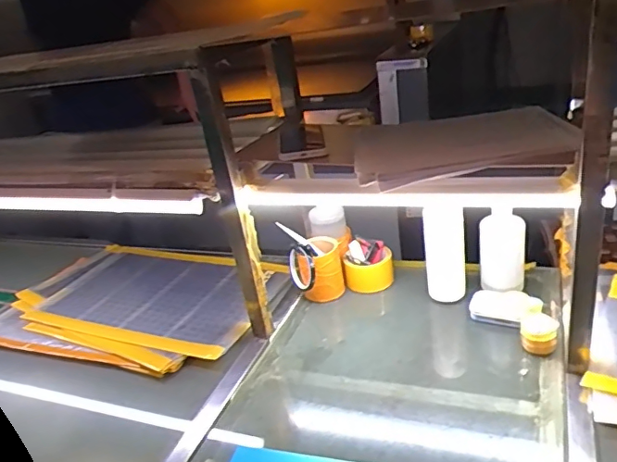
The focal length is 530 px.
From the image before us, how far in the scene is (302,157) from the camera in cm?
82.7

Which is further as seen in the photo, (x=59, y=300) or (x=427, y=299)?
(x=59, y=300)

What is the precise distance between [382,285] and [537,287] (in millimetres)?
280

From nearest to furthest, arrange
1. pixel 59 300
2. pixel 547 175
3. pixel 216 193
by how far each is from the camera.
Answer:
pixel 547 175 → pixel 216 193 → pixel 59 300

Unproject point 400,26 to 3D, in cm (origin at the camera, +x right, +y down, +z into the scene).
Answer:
(35.6, -79.1, 203.6)

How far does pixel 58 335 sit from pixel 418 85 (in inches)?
50.30

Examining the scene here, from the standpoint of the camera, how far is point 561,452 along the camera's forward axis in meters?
0.652

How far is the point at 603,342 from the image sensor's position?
30.35 inches

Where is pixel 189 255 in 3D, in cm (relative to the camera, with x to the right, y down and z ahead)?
(-26.8, 5.4, 118.2)

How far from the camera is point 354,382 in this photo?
790 mm

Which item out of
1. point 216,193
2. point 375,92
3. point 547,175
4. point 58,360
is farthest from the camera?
point 375,92

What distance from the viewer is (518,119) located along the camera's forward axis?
82.6 centimetres

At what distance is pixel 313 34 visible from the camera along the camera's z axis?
1.994 m

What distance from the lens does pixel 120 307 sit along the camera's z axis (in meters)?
1.005

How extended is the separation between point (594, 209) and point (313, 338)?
0.475 metres

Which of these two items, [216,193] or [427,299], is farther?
[427,299]

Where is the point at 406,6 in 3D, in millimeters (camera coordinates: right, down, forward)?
(372, -854, 2009)

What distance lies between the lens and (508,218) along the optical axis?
0.892 metres

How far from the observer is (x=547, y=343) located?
78.5cm

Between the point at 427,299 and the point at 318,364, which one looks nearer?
the point at 318,364

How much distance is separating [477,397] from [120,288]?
711mm

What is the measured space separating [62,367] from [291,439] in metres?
0.446

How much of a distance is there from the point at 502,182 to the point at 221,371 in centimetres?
51.3
